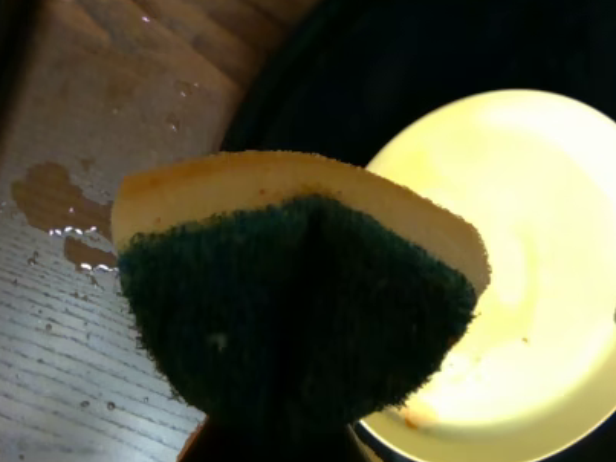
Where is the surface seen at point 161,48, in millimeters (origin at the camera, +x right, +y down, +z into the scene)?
(-65, -81, 215)

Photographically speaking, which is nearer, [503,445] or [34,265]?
[34,265]

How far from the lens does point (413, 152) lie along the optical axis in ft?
0.792

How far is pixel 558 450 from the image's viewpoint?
0.272 metres

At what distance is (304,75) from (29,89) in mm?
121

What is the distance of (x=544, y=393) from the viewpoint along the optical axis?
0.909ft

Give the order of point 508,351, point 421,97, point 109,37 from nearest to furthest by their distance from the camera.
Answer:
point 109,37 < point 421,97 < point 508,351

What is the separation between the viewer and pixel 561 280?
26.7 centimetres

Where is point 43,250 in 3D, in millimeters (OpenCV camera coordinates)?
(-120, 9, 216)

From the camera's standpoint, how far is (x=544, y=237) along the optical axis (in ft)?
0.859

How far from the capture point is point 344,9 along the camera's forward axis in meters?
0.225

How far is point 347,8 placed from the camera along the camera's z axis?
22.5cm

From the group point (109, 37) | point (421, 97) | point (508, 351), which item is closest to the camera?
point (109, 37)

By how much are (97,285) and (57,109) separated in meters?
0.080

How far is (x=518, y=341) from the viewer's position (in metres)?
0.269

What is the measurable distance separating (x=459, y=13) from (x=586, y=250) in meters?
0.137

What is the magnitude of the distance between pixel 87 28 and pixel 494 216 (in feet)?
0.687

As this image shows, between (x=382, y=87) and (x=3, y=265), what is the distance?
0.630ft

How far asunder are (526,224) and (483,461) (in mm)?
127

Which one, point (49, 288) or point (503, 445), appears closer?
point (49, 288)

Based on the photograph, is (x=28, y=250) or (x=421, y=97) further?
(x=421, y=97)

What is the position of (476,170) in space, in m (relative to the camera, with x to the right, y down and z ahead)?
(0.082, -0.030, 0.249)

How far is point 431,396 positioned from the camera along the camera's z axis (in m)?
0.265
